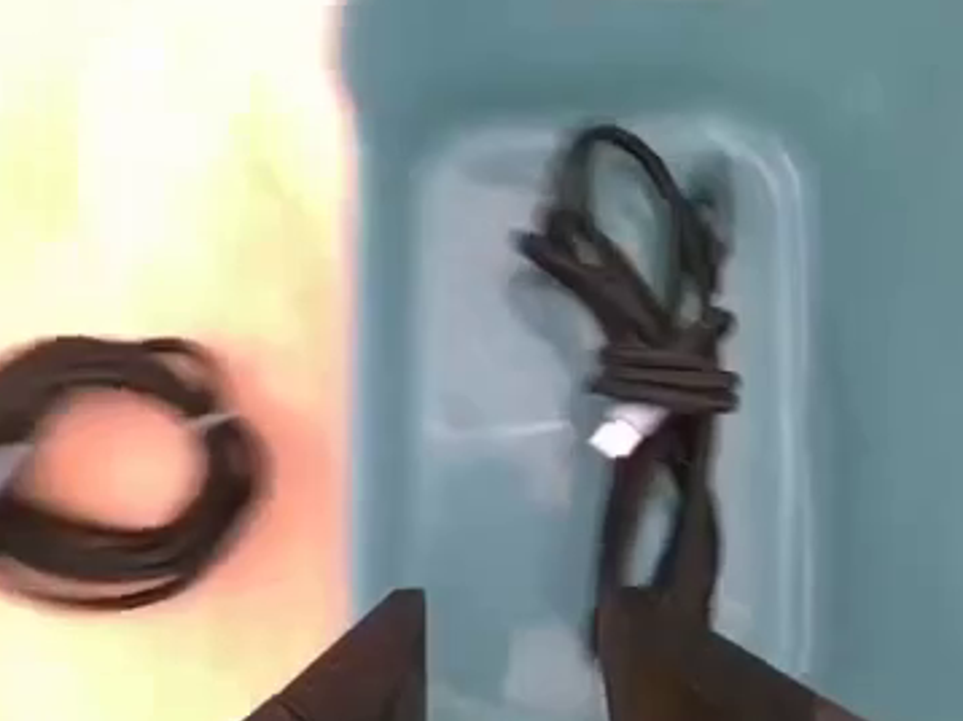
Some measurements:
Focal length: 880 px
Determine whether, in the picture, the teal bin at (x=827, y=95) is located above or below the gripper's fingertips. Above
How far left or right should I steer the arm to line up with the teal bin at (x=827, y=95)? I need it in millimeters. right by 92
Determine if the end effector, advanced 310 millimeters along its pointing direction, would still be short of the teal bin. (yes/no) No
